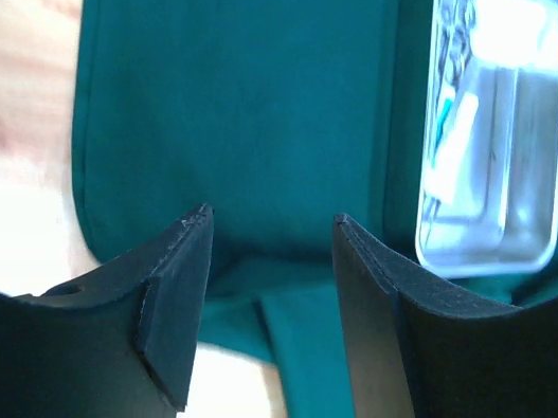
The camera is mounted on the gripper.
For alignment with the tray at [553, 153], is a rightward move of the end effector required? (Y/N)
Y
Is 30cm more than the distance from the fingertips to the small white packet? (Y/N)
Y
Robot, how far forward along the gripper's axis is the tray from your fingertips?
16.3cm in the pointing direction.
